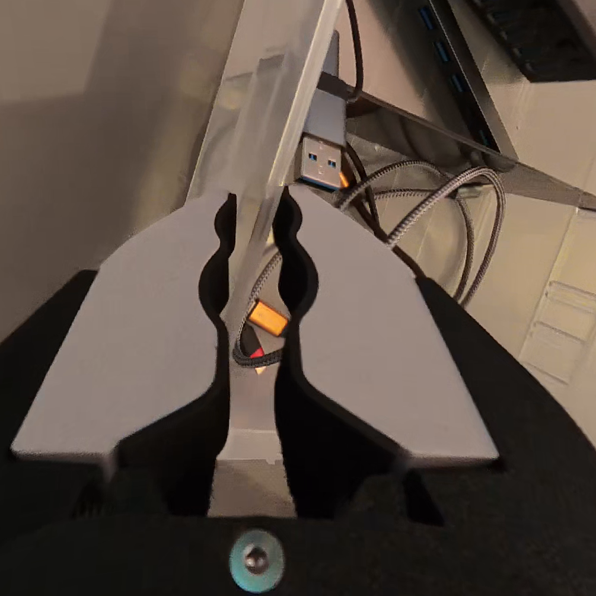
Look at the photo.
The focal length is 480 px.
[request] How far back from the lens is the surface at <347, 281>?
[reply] 95 mm
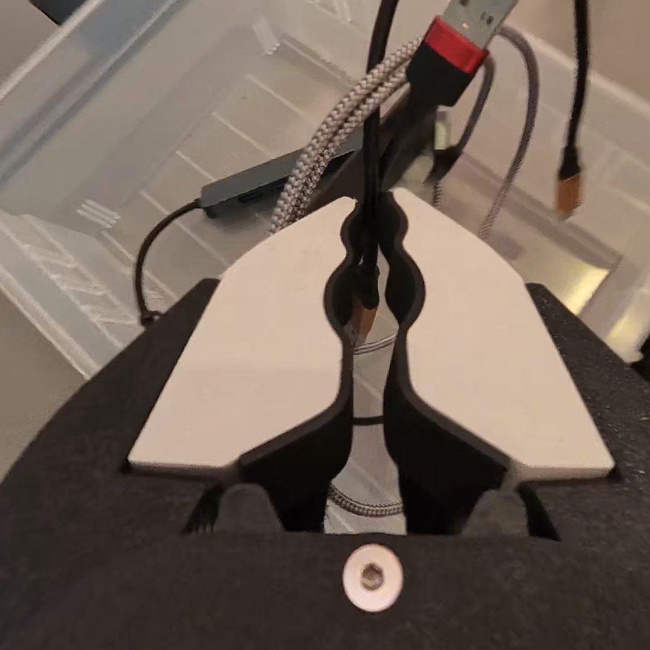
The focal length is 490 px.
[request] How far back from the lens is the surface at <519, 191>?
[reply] 269 mm
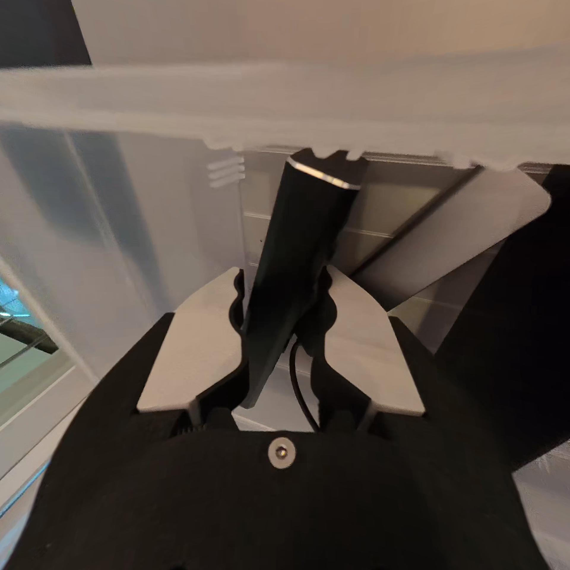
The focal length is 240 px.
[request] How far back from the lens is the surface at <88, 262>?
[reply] 231 mm
